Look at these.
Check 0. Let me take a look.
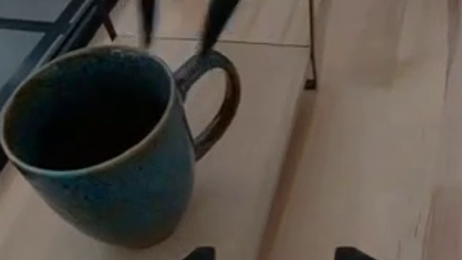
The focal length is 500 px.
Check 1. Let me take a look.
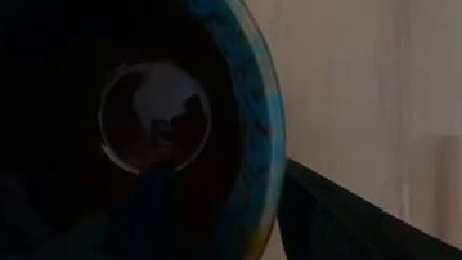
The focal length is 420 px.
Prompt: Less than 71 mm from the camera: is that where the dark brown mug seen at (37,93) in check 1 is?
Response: no

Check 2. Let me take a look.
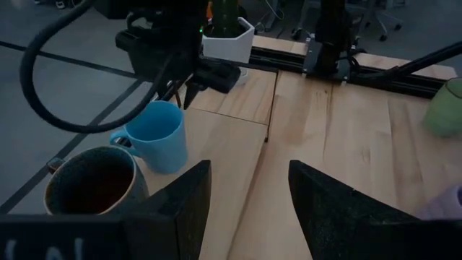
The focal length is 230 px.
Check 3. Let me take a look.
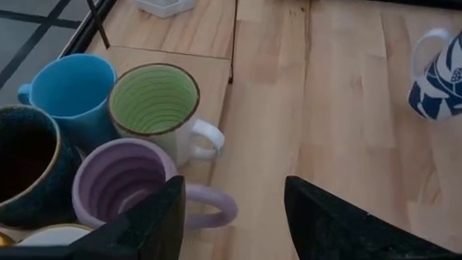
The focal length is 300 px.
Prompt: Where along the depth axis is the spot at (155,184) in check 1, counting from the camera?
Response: Around 87 mm.

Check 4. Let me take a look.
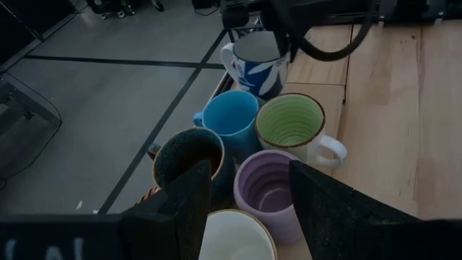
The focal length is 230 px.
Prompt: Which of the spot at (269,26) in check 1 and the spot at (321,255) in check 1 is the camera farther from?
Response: The spot at (269,26) in check 1, by depth.

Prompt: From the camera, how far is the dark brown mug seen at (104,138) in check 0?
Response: Its depth is about 331 mm.

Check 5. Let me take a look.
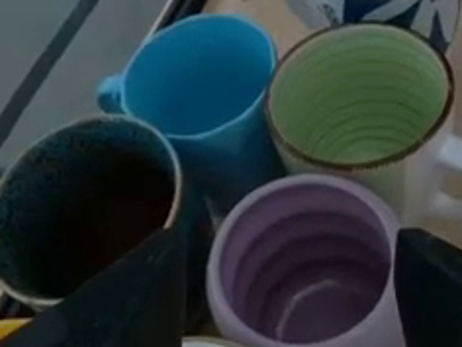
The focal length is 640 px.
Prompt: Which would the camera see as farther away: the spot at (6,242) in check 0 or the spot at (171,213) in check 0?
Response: Looks like the spot at (6,242) in check 0.

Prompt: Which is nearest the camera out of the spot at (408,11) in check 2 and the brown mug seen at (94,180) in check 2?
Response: Pretty sure it's the brown mug seen at (94,180) in check 2.

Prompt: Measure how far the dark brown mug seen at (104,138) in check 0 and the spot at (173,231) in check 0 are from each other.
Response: roughly 79 mm

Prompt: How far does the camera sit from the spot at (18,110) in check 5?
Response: Around 1924 mm.

